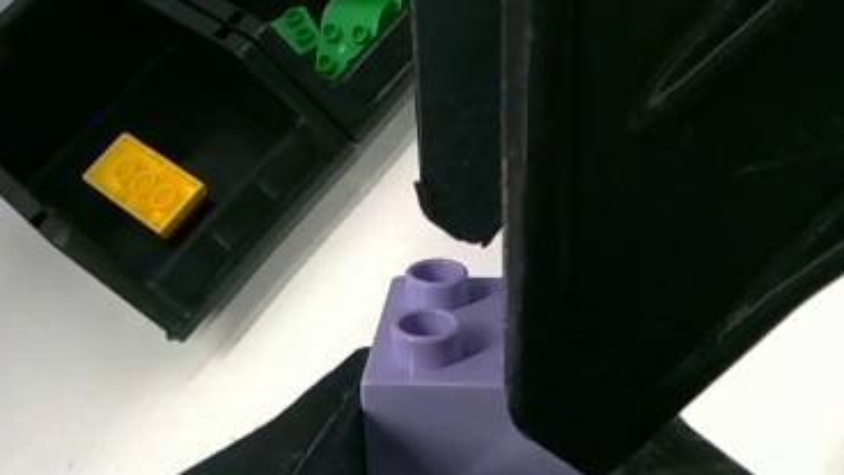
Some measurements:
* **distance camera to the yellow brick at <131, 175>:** 17.3 inches.
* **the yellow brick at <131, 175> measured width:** 1.2 inches.
